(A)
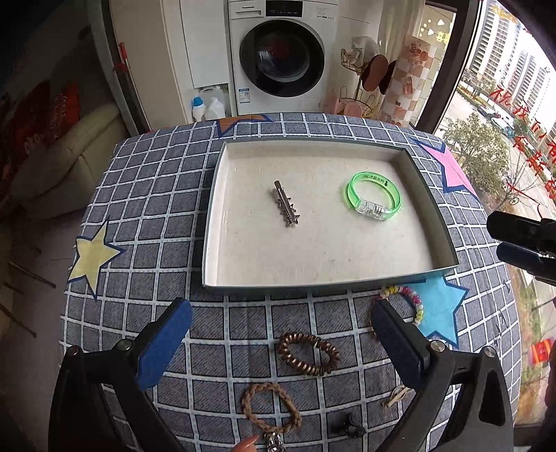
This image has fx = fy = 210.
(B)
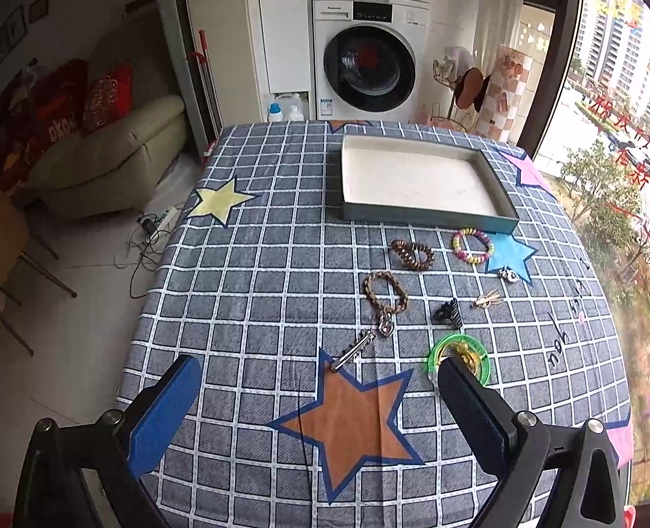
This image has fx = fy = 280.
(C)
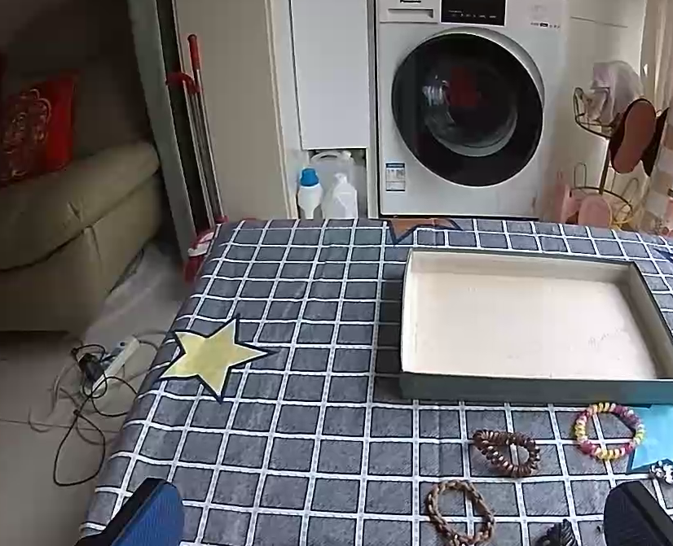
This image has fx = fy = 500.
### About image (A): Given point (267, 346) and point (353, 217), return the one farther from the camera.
Point (353, 217)

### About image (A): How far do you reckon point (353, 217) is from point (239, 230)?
Around 13.8 centimetres

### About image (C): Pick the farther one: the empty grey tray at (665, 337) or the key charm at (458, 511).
The empty grey tray

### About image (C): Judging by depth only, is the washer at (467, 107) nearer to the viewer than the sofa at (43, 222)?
No

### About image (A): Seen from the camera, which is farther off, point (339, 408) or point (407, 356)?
Point (339, 408)

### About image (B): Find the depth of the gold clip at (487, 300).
Around 32.3 centimetres

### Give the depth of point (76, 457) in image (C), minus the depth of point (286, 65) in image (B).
-18.4 centimetres

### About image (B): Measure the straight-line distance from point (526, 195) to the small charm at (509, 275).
Around 24.5 centimetres

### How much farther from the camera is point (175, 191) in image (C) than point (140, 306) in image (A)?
129.3 centimetres

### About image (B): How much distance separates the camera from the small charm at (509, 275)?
Around 34.4 centimetres

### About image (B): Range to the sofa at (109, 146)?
Around 82.2 centimetres

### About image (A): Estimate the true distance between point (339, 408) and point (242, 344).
Around 11.7 centimetres

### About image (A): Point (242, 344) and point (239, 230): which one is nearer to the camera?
Point (242, 344)

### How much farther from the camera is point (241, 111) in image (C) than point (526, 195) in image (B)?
83.8 centimetres

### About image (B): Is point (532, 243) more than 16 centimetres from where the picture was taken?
Yes

